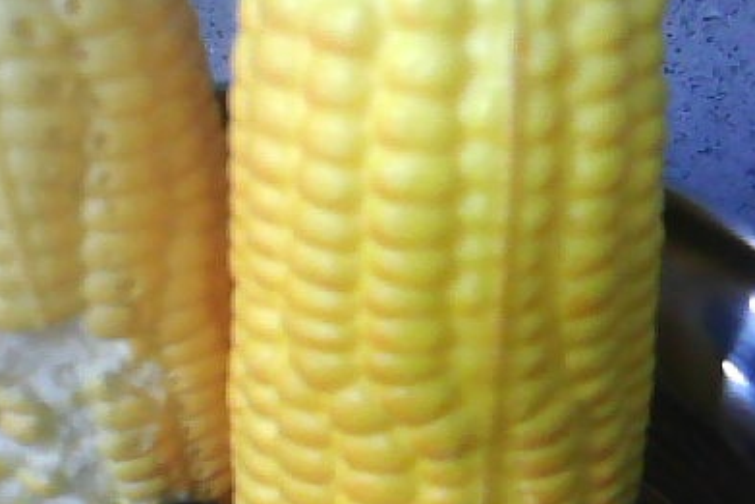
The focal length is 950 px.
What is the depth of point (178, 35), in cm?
9.1
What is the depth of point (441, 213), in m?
0.08
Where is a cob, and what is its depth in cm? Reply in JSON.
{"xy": [448, 93], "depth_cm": 7.5}
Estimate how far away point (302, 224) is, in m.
0.08
